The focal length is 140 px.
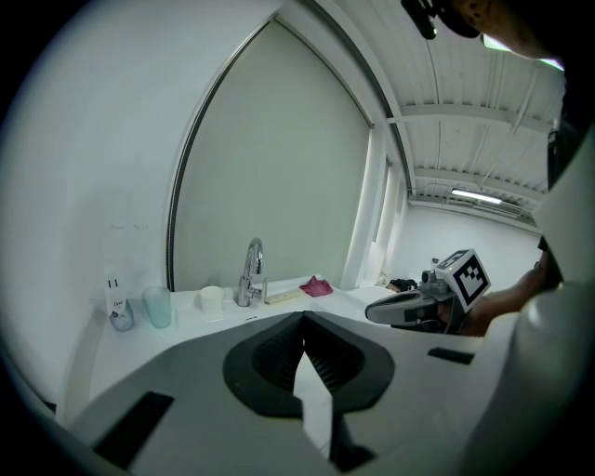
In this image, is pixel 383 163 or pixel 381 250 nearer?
pixel 383 163

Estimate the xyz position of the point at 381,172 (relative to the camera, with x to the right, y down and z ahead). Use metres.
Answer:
(0.979, -0.799, 1.439)

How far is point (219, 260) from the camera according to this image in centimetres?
59.4

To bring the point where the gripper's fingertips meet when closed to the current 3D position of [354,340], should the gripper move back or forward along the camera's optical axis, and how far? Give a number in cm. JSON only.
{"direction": "back", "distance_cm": 5.1}

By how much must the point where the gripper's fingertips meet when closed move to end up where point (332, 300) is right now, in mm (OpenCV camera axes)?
(159, 257, 556)

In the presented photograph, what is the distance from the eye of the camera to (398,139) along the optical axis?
1.747 m

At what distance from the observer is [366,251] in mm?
1518

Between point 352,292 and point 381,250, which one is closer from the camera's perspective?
point 352,292

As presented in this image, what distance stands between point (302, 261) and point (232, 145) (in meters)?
0.823

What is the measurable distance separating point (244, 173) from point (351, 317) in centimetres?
80.3

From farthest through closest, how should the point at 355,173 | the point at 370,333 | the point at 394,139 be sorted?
the point at 394,139, the point at 355,173, the point at 370,333

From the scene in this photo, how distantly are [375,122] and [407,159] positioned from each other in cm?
120.7

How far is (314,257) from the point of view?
3.644 ft

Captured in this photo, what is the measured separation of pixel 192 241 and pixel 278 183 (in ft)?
1.664

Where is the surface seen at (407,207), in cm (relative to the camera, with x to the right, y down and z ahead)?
(330.9, -97.0, 362.0)

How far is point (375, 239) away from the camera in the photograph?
7.462 feet

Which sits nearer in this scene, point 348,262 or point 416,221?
point 348,262

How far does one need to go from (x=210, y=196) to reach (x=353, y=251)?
4.800 ft

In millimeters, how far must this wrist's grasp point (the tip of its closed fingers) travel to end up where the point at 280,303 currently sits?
484

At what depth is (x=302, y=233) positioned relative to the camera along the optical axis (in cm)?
95.0

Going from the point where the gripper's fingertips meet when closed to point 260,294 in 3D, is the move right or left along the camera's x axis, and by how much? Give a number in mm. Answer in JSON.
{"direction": "left", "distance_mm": 134}

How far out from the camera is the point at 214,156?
480 mm

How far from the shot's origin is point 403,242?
3661mm

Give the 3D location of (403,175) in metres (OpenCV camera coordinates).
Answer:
(2.341, -1.441, 2.558)

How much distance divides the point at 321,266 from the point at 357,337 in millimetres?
1172

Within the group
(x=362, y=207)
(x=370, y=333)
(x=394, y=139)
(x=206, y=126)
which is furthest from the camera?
(x=394, y=139)

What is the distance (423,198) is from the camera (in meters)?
3.402
